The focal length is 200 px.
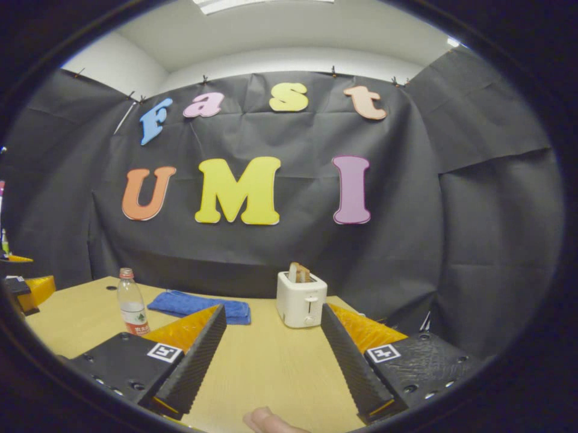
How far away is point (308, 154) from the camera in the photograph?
754 millimetres

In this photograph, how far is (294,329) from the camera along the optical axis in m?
0.481

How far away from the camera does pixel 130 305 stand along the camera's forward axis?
24.9 cm

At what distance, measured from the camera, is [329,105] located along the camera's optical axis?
79.9cm

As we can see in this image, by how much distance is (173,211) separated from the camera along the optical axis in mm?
711

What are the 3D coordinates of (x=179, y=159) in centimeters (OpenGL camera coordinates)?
(-51.1, 31.2, -77.2)

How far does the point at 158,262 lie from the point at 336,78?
55.78 inches

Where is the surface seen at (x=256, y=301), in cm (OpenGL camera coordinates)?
(-12.6, -38.3, -69.4)

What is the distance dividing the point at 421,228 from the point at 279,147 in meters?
0.679

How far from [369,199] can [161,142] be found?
1.043 m

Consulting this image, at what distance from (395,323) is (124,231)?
1.269 m

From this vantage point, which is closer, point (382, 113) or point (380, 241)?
point (380, 241)

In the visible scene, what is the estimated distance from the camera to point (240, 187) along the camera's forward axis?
738 mm

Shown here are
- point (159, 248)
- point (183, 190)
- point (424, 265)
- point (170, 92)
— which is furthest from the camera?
point (170, 92)

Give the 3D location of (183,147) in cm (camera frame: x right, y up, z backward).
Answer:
(-50.1, 38.4, -78.5)

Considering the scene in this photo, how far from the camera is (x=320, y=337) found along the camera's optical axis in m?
0.427

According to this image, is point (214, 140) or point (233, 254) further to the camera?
point (214, 140)

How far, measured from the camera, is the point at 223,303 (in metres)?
0.593

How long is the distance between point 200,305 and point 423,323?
85.8 centimetres

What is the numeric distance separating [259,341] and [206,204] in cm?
59.1

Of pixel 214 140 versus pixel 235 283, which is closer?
pixel 235 283

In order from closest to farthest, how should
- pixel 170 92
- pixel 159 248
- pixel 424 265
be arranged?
pixel 424 265 < pixel 159 248 < pixel 170 92

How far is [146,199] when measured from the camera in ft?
2.340
